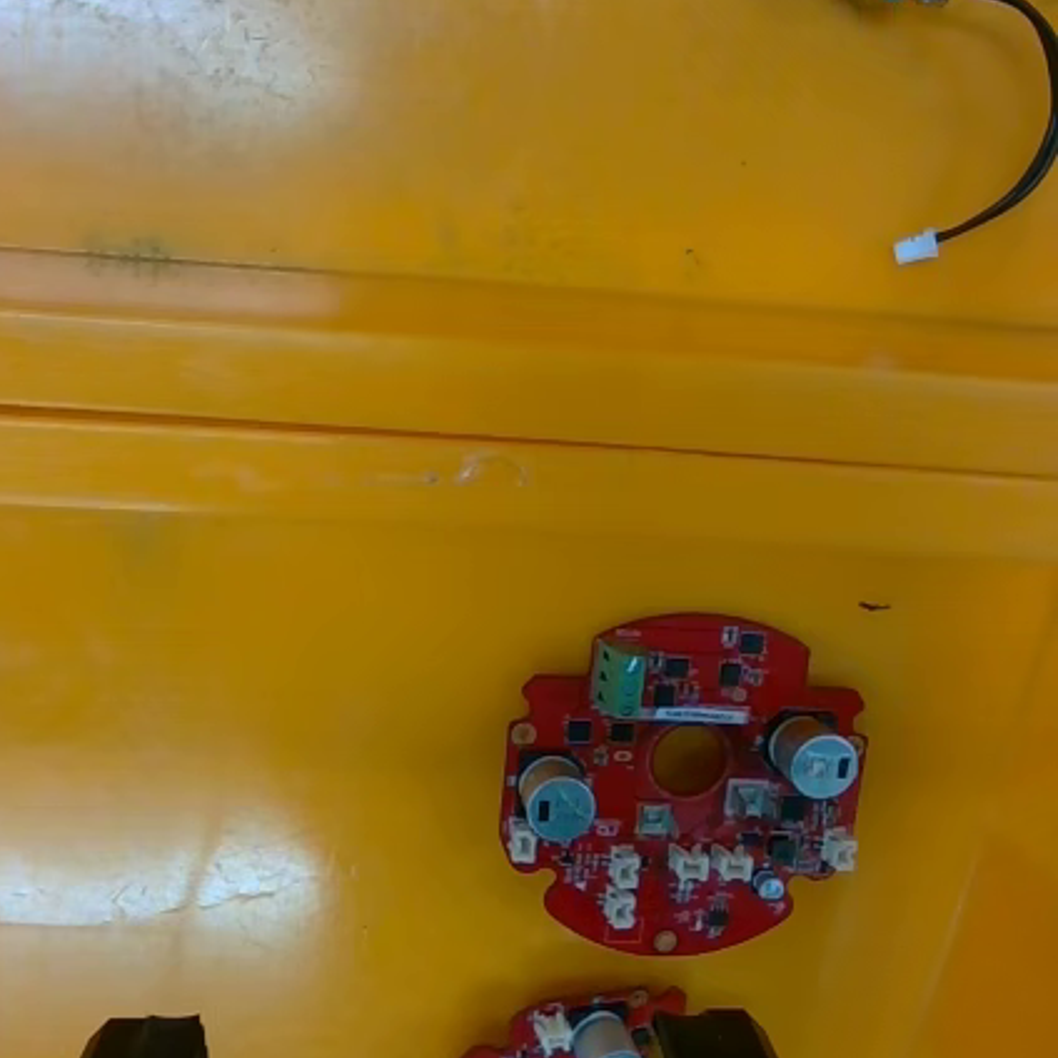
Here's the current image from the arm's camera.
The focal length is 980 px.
In reality, the circuit board seen at column 694, row 782 is 9.1 centimetres wide.
The yellow plastic bin is at a depth of 23.3 centimetres.
Looking through the camera, the circuit board seen at column 694, row 782 is about 25.1 centimetres away.
The yellow plastic bin seen at column 160, row 610 and the circuit board seen at column 694, row 782 sit about 14.0 centimetres from each other.
